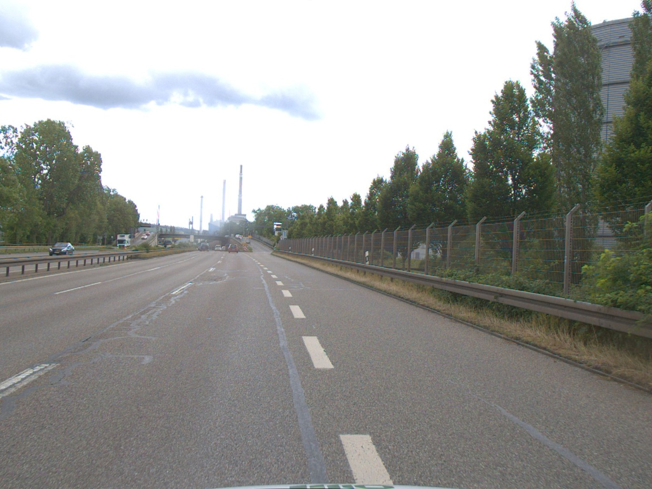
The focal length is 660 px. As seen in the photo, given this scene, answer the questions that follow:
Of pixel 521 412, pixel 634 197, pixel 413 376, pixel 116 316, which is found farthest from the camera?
pixel 634 197

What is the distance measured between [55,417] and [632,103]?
14080 mm

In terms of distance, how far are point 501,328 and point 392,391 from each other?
221 inches

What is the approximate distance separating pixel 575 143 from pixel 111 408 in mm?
36486

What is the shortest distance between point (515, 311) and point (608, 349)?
3.89m

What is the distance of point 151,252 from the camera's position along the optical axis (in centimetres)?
6829

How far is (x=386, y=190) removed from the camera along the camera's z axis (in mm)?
38716

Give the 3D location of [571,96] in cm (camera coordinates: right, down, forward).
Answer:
(1387, -797, 3761)

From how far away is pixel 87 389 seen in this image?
6778mm

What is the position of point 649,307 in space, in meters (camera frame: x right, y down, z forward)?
(3.90, 0.72, 8.06)

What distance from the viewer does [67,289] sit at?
2195 centimetres

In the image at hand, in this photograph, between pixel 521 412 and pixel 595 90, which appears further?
pixel 595 90

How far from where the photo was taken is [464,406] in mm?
6376

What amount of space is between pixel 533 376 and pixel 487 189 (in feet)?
48.3

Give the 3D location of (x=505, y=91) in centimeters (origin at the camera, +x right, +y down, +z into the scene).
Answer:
(622, -509, 2303)

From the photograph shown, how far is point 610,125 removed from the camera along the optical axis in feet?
51.1

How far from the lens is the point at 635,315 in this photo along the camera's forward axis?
8.68 m

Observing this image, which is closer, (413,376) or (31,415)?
(31,415)

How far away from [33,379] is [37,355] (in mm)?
1556

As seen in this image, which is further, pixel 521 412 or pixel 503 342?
pixel 503 342

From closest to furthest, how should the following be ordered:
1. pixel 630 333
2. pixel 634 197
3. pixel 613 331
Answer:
pixel 630 333
pixel 613 331
pixel 634 197

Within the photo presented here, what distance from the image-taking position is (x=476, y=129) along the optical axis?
23.2 m

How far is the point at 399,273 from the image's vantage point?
2271 cm
